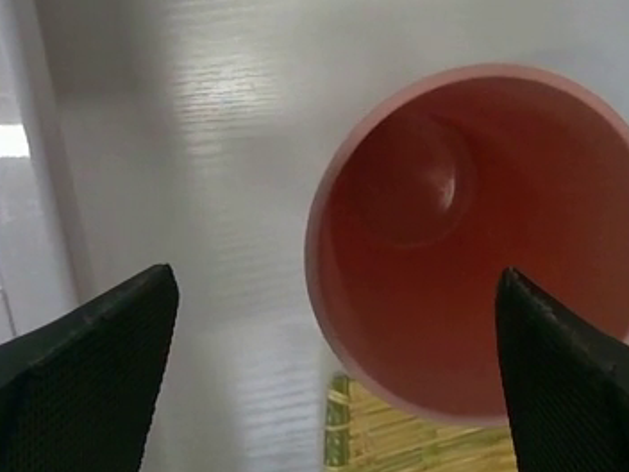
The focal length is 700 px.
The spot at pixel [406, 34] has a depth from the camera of 27.3 cm.
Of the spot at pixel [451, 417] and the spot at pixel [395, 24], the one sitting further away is the spot at pixel [395, 24].
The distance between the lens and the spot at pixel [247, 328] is 29.6 cm.
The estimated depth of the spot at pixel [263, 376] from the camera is 30.1 cm.
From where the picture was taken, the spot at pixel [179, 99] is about 27.6 cm away.
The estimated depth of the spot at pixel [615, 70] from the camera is 27.8 cm.
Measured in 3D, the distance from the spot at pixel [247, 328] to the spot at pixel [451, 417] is 14.1 cm.
